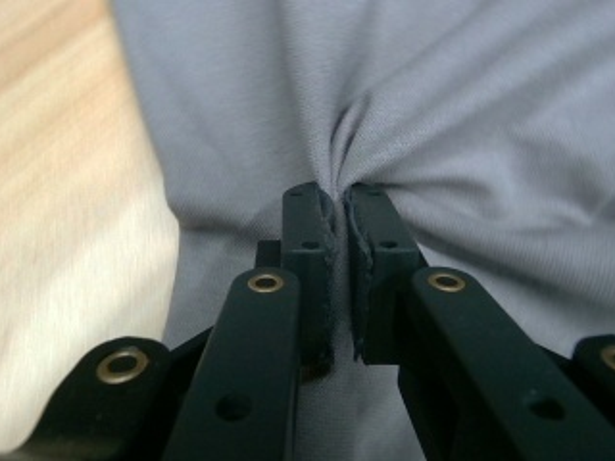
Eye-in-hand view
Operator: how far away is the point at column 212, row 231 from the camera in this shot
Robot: About 102 millimeters
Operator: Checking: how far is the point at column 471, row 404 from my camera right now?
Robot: About 56 millimeters
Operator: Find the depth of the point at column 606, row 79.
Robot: About 137 millimeters
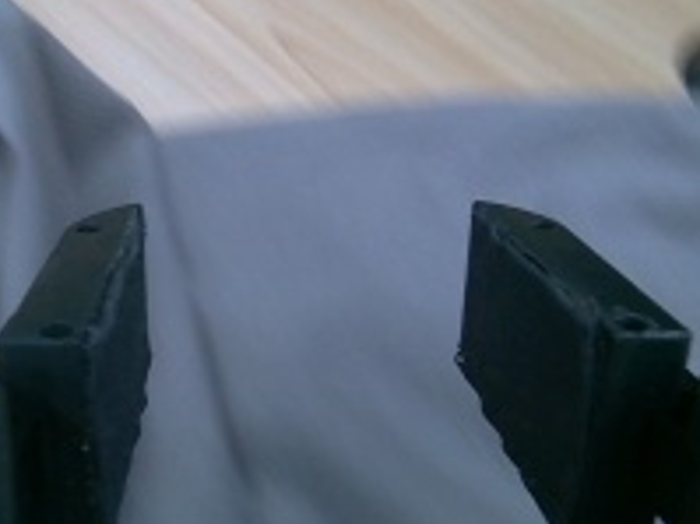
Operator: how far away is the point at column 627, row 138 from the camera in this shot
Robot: About 251 millimeters
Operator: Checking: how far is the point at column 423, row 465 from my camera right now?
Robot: About 190 millimeters
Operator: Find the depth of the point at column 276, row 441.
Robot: About 185 millimeters
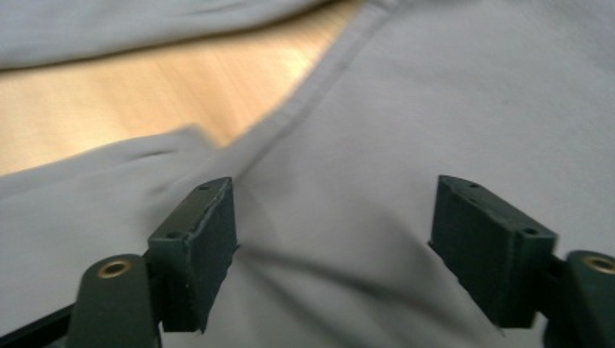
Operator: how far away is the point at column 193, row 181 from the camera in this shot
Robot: About 133 millimeters
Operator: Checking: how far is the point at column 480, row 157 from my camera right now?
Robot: About 149 millimeters
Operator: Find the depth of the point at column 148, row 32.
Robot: About 174 millimeters
